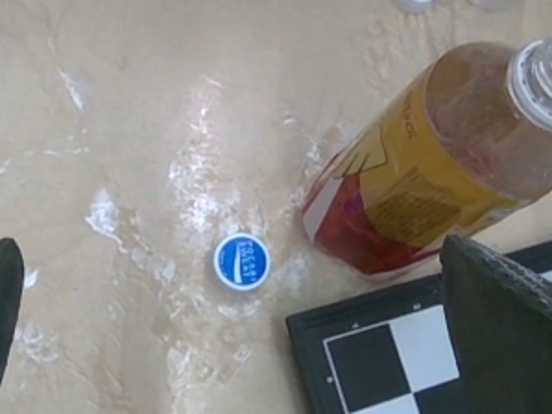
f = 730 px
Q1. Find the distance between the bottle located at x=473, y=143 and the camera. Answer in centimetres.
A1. 25.3

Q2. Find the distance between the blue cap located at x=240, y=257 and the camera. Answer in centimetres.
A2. 36.1

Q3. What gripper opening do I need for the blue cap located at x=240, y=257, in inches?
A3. 1.1

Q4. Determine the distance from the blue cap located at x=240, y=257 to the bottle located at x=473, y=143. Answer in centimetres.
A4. 14.5

